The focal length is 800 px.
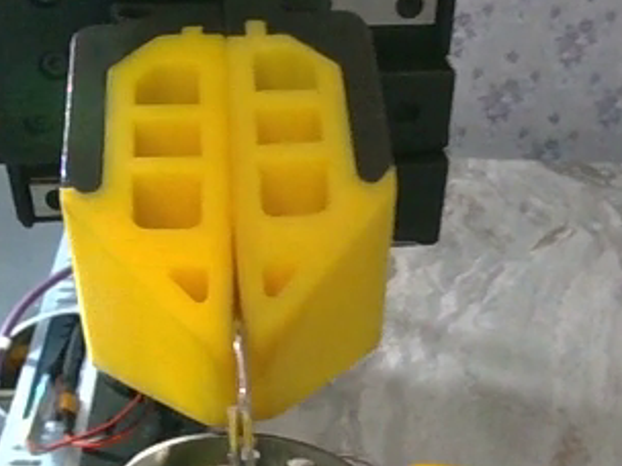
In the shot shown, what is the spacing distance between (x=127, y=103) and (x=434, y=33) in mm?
77

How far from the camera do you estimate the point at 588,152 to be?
2.668 feet

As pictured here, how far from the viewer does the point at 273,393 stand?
0.112 meters

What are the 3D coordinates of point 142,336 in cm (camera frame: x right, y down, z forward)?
(-2.4, 1.5, 11.7)

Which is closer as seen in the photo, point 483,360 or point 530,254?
point 483,360

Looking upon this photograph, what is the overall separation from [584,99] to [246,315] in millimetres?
733

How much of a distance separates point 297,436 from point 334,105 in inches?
15.14

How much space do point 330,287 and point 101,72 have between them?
54mm

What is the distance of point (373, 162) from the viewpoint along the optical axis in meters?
0.124

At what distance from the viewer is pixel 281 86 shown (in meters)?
0.141

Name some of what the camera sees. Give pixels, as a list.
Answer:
- keyring (240,379)

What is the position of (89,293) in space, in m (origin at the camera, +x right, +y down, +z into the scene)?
(-0.034, 0.009, 0.123)

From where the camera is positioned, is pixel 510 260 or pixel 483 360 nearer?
pixel 483 360

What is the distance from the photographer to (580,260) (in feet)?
2.082

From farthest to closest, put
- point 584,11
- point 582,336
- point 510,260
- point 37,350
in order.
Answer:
point 584,11
point 510,260
point 582,336
point 37,350

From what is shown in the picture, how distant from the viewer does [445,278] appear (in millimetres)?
607

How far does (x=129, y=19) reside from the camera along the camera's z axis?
6.12 inches

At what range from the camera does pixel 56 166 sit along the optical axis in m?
0.179
